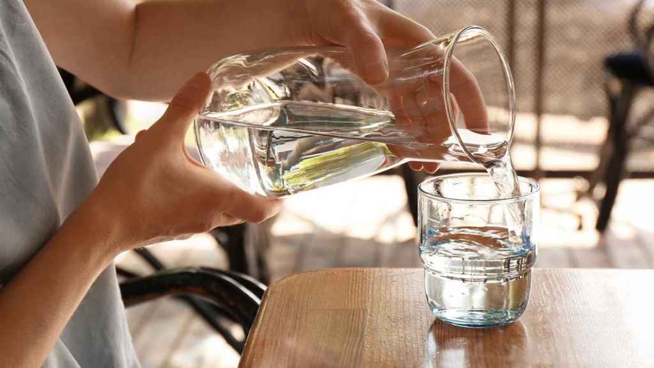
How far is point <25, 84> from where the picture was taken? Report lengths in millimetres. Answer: Around 952 millimetres.
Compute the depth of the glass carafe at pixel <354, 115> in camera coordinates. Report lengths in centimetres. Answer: Around 91.5 centimetres.
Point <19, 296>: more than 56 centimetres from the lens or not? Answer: Yes.
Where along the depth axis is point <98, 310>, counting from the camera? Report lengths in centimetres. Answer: Around 101.4 centimetres.
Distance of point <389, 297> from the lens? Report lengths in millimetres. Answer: Around 972 millimetres.
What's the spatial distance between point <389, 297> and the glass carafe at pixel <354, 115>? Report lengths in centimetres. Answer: Around 15.0 centimetres.
